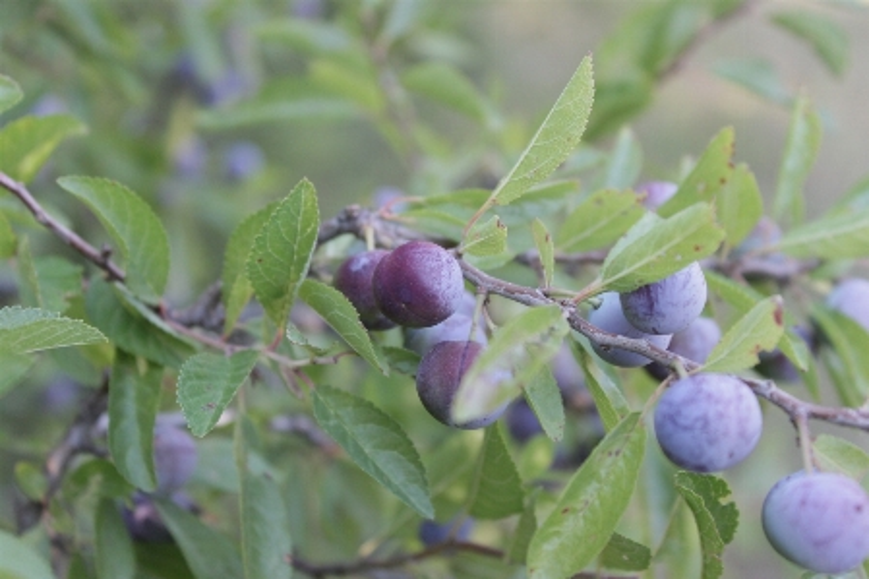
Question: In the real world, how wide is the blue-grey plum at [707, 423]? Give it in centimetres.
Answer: 1.3

